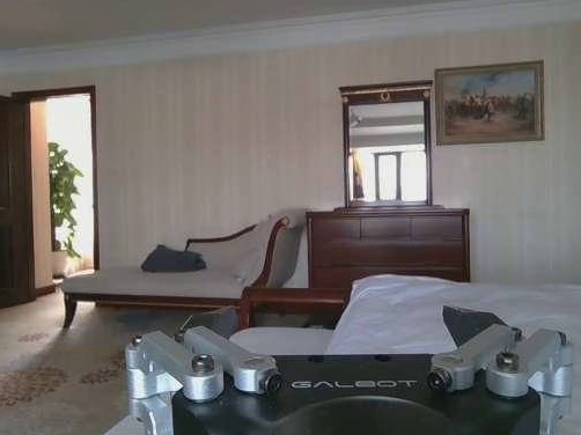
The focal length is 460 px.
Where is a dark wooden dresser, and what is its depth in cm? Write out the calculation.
Position in the image: (355, 244)
Edge pixels: (308, 249), (467, 243)
Size in pixels = sqrt((467 - 308)**2 + (249 - 243)**2) = 159 px
Actual size ~ 108.7 cm
Distance = focal length * actual size / size in pixels = 460 * 108.7 / 159 = 314.5 cm
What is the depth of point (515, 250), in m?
3.365
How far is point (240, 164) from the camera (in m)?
3.789
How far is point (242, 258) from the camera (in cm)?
336.3
